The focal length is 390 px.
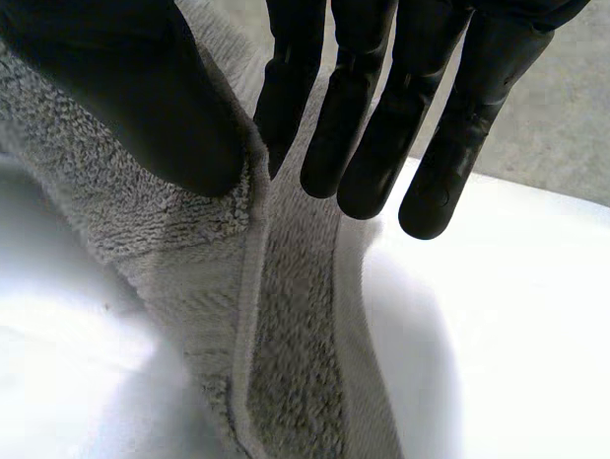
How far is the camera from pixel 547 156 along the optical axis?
22.34 inches

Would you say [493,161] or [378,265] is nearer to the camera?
[378,265]

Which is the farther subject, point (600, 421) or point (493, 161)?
point (493, 161)

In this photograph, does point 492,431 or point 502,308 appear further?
point 502,308

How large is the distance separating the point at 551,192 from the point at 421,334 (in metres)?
0.516

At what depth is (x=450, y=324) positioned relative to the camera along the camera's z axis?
7.31 inches

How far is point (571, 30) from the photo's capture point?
0.507 meters

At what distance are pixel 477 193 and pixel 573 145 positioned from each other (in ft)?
0.747

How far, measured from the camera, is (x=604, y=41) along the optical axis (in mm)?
504

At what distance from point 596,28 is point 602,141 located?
151 mm

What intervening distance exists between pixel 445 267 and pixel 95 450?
201mm

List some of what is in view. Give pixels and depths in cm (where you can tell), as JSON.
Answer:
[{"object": "table", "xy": [506, 331], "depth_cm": 18.9}, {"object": "towel", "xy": [289, 320]}]

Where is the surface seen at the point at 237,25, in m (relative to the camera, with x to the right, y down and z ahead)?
(-0.105, -0.316, 0.597)

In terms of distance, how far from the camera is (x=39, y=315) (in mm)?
138

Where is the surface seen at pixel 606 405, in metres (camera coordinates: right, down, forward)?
(0.121, 0.070, 0.154)

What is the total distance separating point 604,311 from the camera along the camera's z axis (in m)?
0.228

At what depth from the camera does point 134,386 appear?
0.119 m

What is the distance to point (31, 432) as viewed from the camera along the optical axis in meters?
0.101
